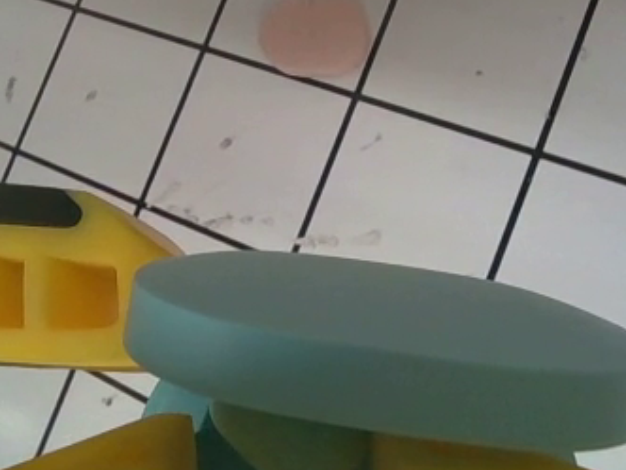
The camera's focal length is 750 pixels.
The earbud at (306, 450) sits 86 mm from the camera.
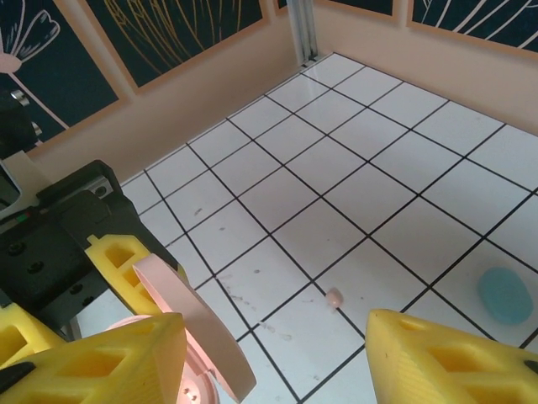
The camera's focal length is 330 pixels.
The pink earbud at (334, 298) sits 412 mm from the camera.
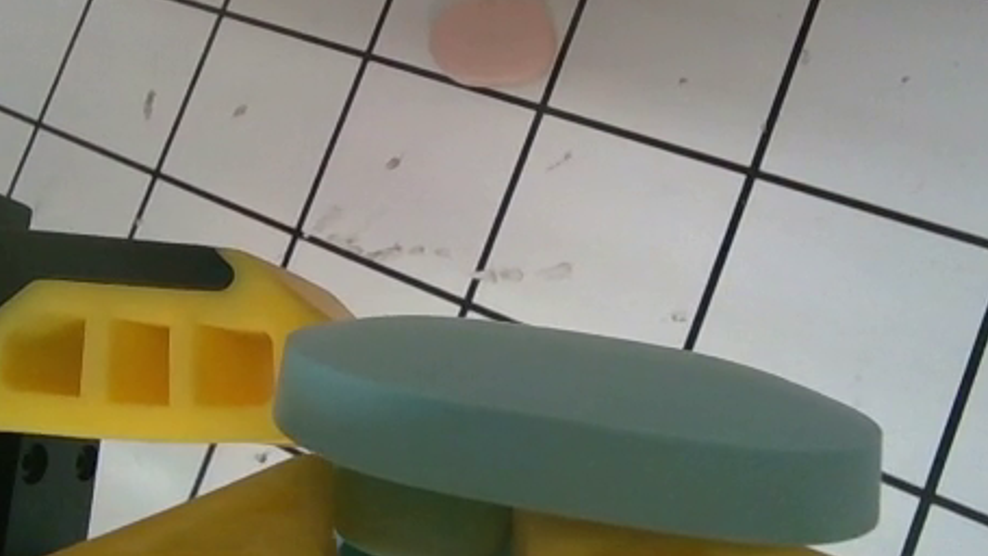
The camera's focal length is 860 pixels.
The lid at (580, 424) sits 72 mm from the camera.
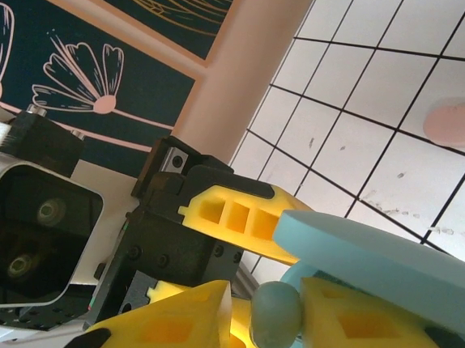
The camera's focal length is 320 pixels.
The teal earbud at (275, 316) sits 79 mm from the camera.
